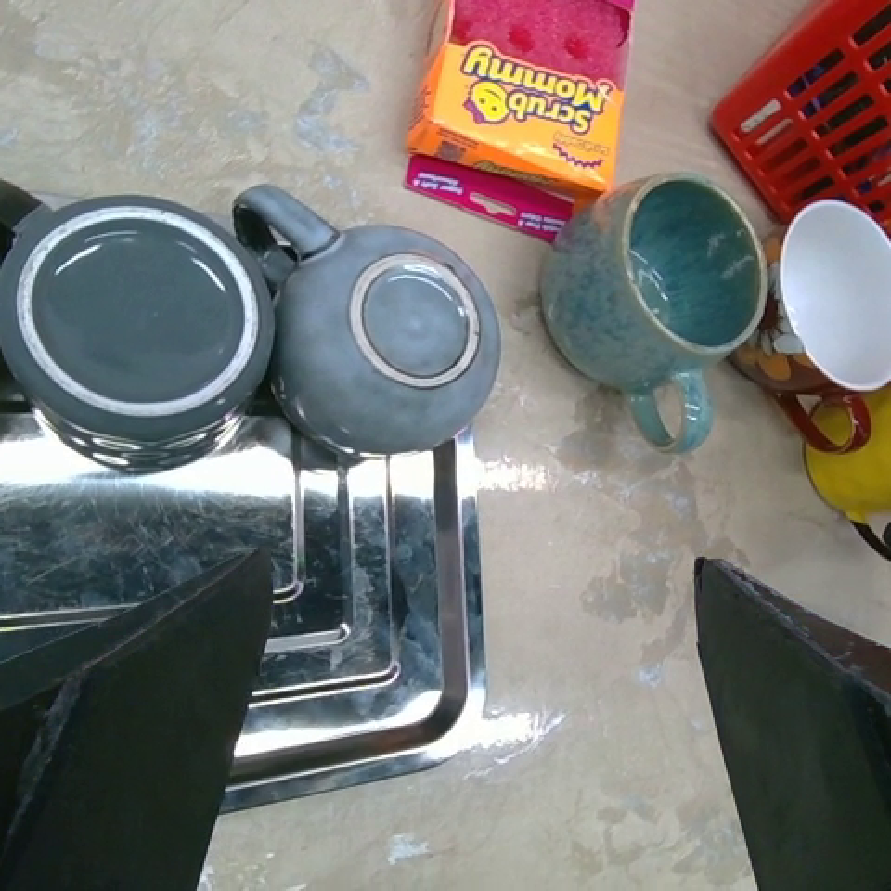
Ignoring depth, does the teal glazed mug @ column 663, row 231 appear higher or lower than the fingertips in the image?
higher
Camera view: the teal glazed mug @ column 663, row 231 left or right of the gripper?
right
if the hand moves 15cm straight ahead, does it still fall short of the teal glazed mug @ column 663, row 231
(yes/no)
yes
